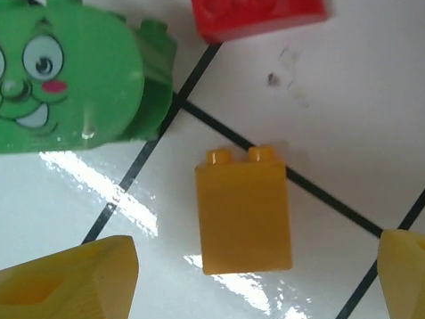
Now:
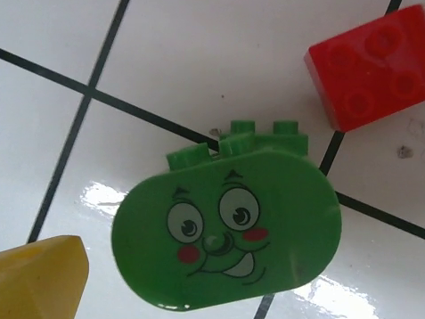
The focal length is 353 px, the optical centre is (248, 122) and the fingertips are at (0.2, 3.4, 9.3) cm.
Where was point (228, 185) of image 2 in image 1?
[36, 32]
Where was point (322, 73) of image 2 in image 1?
out of view
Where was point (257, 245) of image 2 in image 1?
[53, 98]
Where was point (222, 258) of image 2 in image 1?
[17, 105]
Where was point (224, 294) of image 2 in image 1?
[13, 144]
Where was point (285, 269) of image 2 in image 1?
[77, 127]
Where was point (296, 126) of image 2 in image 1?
[164, 28]
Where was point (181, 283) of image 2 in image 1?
out of view
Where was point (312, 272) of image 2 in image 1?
[103, 132]
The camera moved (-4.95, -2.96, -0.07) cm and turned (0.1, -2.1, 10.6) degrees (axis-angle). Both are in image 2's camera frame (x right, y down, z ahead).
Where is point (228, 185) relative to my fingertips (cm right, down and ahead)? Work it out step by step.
Match in image 1: (36, 32)
Lens distortion: small
Corrected for the turn = (36, 32) rotated by (-0.1, 2.1, -10.6) degrees = (41, 73)
Disparity in x = 41 - 228 = -187 px
Pixels from centre = 41 - 248 = -207 px
Depth = (focal length · move right - pixels from centre · move ahead) / disparity = (353 · (-4.95) - (-207) · (-0.07)) / (-187) = (-1747.35 - 14.49) / (-187) = -1761.84 / (-187) = 9.4 cm
Right of the camera = (x - centre x) · depth / focal length = (228 - 248) · 9.4 / 353 = -0.5 cm
Down from the camera = (y - centre y) · depth / focal length = (185 - 122) · 9.4 / 353 = 1.7 cm
Offset = (right, down, depth) - fingertips = (-0.5, 1.7, 9.4) - (0.2, 3.4, 9.3) = (-0.7, -1.7, 0.1) cm
If I closed now, would that point be between the fingertips? maybe
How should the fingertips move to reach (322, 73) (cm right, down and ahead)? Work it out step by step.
Match in image 1: out of view, so can't triangulate
Depth by eye ≈ 11.9 cm
Right of the camera = (x - centre x) · depth / focal length = (322 - 248) · 11.9 / 353 = 2.5 cm
Down from the camera = (y - centre y) · depth / focal length = (73 - 122) · 11.9 / 353 = -1.7 cm
Offset = (right, down, depth) - fingertips = (2.5, -1.7, 11.9) - (0.2, 3.4, 9.3) = (2.3, -5.1, 2.6) cm
If I closed now, would that point be between the fingertips? no
